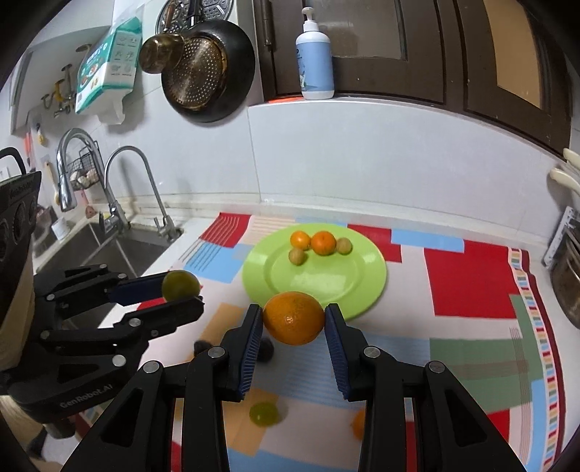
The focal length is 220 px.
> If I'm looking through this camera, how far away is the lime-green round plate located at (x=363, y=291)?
29.2 cm, roughly.
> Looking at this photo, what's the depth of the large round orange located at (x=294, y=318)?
I'd say 10.7 cm.
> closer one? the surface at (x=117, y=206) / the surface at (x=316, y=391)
The surface at (x=316, y=391) sits closer.
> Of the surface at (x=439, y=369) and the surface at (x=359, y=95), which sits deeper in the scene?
It would be the surface at (x=359, y=95).
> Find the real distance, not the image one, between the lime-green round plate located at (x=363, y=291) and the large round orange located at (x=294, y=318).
Around 20.9 cm, point to point.
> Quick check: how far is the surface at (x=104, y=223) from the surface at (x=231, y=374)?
I'd say 67.4 cm.
